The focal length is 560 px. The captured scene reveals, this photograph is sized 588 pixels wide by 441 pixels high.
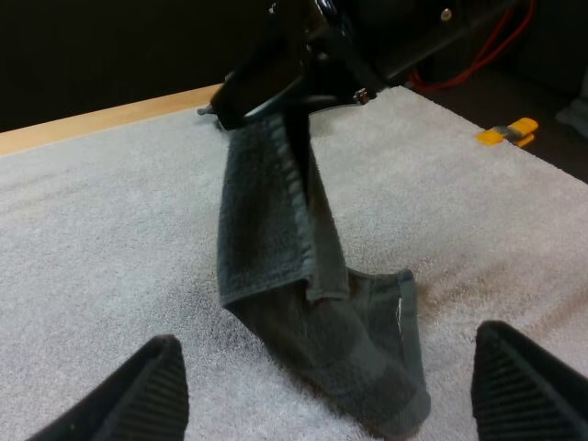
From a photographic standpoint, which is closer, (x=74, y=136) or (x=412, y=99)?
(x=74, y=136)

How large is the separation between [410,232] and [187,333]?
0.248 m

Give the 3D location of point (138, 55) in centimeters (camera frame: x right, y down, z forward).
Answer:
(-27.3, -28.5, 91.9)

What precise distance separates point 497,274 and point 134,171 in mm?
399

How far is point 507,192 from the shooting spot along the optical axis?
0.645 m

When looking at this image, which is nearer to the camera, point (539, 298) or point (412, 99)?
point (539, 298)

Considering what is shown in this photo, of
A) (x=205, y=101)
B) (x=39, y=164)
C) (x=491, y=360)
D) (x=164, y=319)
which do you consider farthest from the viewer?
(x=205, y=101)

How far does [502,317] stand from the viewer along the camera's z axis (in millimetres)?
489

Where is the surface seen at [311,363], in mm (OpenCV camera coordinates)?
(4, 83, 350)

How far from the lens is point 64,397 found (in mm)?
400

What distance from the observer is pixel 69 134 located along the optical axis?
0.679 meters

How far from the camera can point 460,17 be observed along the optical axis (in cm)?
25.7

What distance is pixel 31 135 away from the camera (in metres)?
0.669

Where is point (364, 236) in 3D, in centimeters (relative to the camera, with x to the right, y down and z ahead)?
(5.9, 0.6, 56.2)

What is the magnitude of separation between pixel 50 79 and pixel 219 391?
65.6cm

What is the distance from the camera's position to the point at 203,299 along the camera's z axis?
0.483m

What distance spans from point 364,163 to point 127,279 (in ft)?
1.022

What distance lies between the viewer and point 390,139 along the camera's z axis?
28.42 inches

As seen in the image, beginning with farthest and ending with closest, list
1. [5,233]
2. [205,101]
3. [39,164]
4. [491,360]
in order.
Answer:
1. [205,101]
2. [39,164]
3. [5,233]
4. [491,360]

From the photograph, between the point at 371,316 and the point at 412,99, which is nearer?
the point at 371,316

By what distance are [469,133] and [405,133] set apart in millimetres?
88

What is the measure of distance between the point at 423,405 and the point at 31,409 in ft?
0.899

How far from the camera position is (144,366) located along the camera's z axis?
0.294 ft
